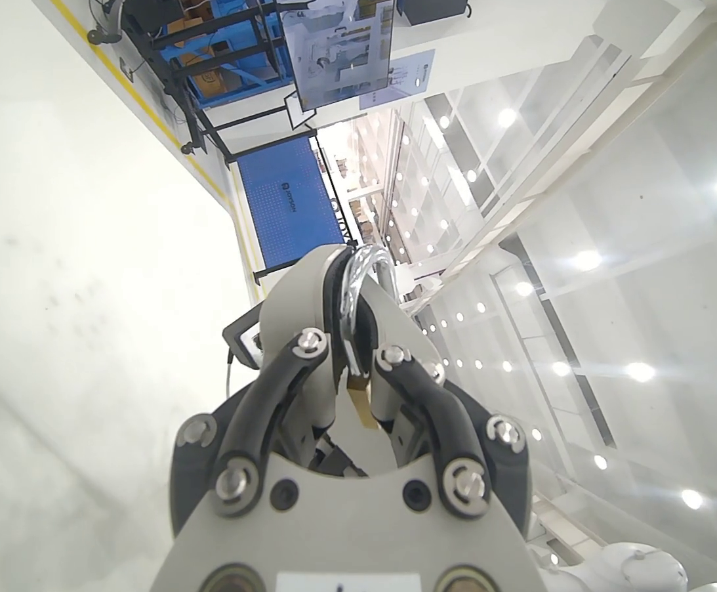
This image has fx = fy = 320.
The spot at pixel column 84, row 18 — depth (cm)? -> Maybe 143.8 cm.
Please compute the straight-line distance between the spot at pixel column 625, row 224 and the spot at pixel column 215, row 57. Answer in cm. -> 437.3 cm
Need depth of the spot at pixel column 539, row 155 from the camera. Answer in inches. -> 152.2 in, roughly.
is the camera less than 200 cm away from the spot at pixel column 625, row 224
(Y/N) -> N.
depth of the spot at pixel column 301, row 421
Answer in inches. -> Depth: 3.5 in.
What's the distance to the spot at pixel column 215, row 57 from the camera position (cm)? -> 213.4 cm, roughly.
